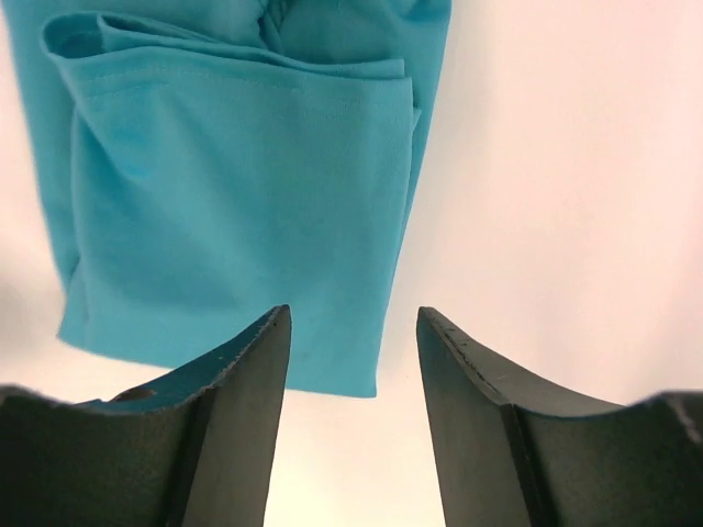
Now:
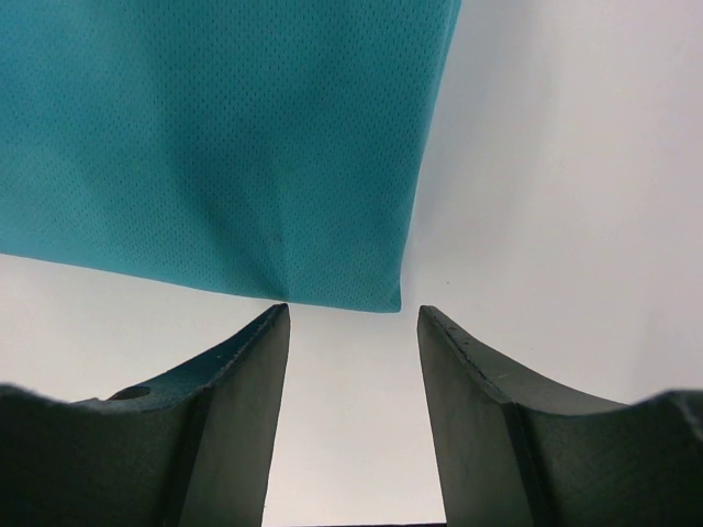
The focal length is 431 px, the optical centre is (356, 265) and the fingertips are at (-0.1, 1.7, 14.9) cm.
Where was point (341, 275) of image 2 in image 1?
[341, 372]
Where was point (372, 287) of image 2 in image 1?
[359, 378]
